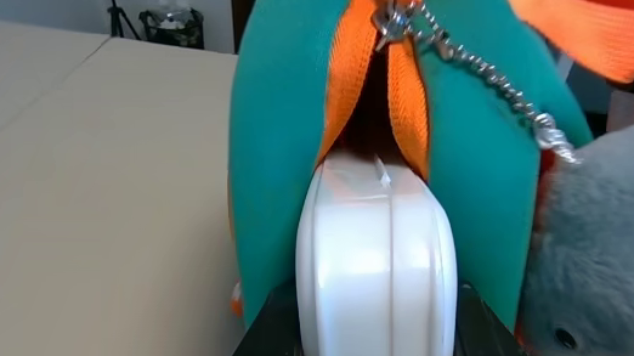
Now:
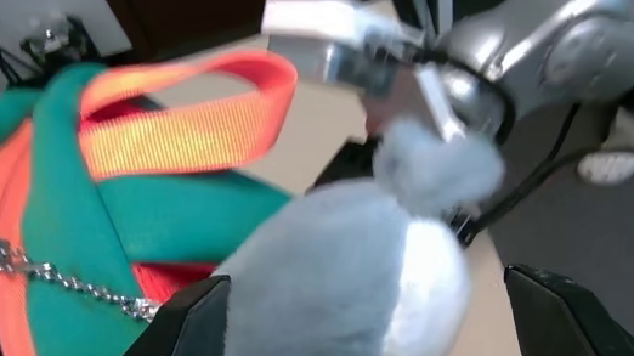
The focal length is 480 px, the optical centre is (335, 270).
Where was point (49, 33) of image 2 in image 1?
[170, 15]
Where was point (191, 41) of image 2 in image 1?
hidden
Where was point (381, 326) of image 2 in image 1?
out of view
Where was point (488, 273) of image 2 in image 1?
hidden
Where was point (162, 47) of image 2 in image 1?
hidden
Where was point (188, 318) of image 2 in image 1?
on the gripper
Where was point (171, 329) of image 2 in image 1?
on the gripper
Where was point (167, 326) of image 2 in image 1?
on the gripper
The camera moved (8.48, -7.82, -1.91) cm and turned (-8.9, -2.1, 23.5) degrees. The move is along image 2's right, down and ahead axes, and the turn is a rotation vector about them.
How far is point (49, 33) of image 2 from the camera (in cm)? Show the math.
Match in image 1: (170, 15)
Lens distortion: small
Corrected for the turn = (170, 15) rotated by (8.9, 2.1, -23.5) degrees = (66, 12)
Shift in y = 12 − 33 = -21 px
Pixels from centre = 12 − 270 = -258 px
Depth = (focal length × move down − pixels from centre × move ahead) / shift = (480 × (-7.82) − (-258) × (-1.91)) / (-21) = (-3753.6 − 492.78) / (-21) = -4246.38 / (-21) = 202.2 cm
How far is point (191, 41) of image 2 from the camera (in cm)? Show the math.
Match in image 1: hidden, so can't triangulate
Depth by eye ≈ 228.0 cm
